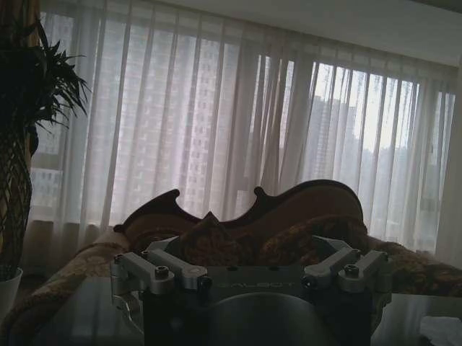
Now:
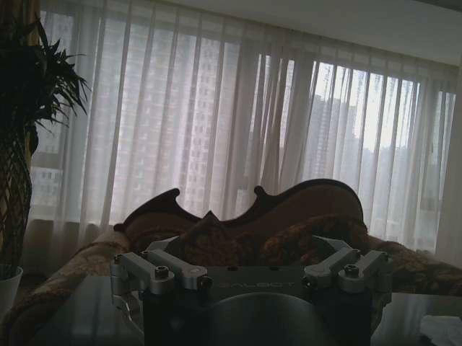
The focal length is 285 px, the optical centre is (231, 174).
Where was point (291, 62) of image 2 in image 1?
[291, 63]
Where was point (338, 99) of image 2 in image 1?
[338, 100]
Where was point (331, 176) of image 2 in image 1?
[331, 176]
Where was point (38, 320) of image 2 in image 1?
[38, 321]
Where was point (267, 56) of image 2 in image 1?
[267, 57]
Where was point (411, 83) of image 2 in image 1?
[410, 83]
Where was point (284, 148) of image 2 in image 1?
[284, 148]
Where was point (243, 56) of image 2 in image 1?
[243, 57]
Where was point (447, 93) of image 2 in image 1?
[447, 94]
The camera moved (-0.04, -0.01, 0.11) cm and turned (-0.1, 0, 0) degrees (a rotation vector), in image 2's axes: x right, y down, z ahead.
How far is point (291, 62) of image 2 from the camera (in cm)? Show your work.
Same point in image 1: (291, 63)
Lens distortion: small
Without the rotation = (291, 63) rotated by (0.1, 0, 0) degrees = (291, 62)
Shift in x = 291 − 291 = 0 px, too small to triangulate
Estimated depth ≈ 254.8 cm
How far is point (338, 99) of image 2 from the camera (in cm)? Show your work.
Same point in image 1: (338, 100)
Lens distortion: small
Without the rotation = (338, 100) rotated by (0.1, 0, 0) degrees = (338, 99)
Shift in x = 338 − 338 = 0 px, too small to triangulate
Estimated depth ≈ 264.1 cm
